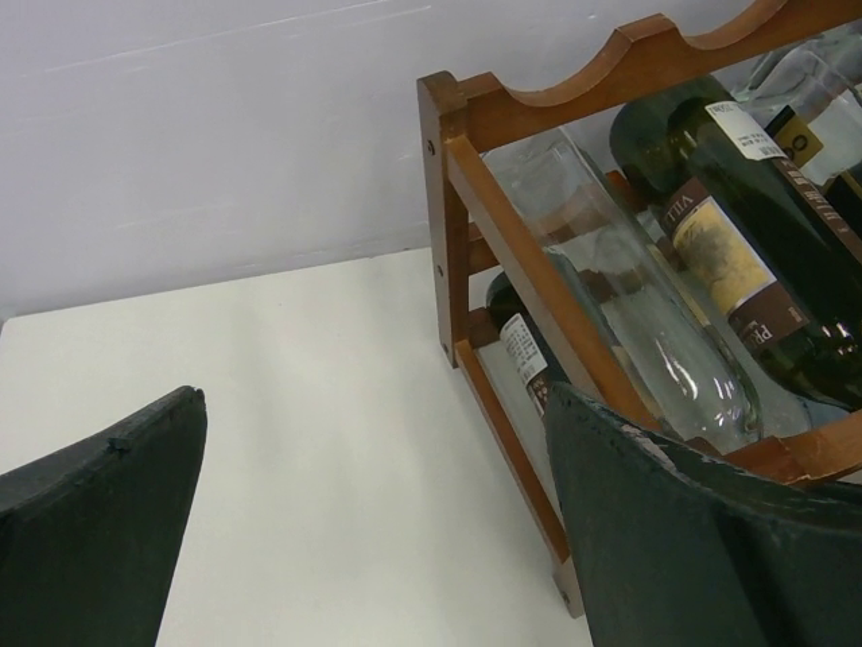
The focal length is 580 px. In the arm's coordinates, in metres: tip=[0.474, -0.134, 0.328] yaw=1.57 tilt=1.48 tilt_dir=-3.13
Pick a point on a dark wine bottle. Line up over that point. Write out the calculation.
Dark wine bottle: at (818, 309)
Spot straight below the gripper: (434, 598)
Error right in the image ~ 0.208 m
Error up in the image ~ 0.099 m
Image right, in the arm's axes = (cos(yaw), sin(yaw)) = (cos(1.57), sin(1.57)) = (0.001, 1.000)
Image up, in the arm's axes = (-sin(yaw), cos(yaw)) = (-1.000, 0.001)
Move = error right * image right + error up * image up = 0.208 * (0.001, 1.000) + 0.099 * (-1.000, 0.001) = (-0.099, 0.208) m
New position = tip + move = (0.474, -0.134) + (-0.099, 0.208) = (0.375, 0.074) m
Length of the move = sqrt((-0.099)**2 + 0.208**2) = 0.230 m
Lined up to begin with (within 0.02 m)? 0.230 >= 0.02, so no
